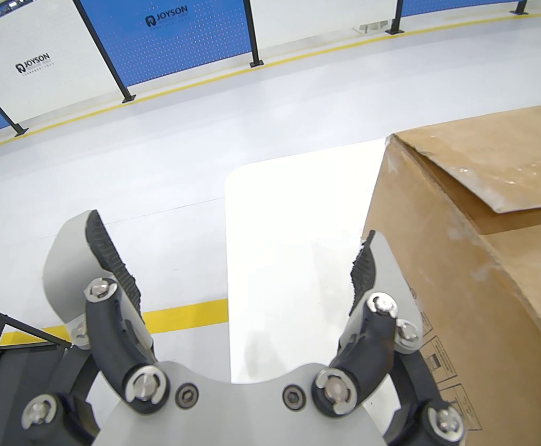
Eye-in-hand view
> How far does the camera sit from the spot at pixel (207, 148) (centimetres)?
171 centimetres.
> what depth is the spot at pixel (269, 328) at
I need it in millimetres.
310 millimetres.
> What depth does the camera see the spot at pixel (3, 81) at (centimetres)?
201 centimetres.
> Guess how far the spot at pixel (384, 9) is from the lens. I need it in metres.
2.36 metres.
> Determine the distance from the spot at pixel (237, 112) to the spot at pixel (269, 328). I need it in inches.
77 inches.
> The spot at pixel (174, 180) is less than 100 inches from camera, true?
Yes.
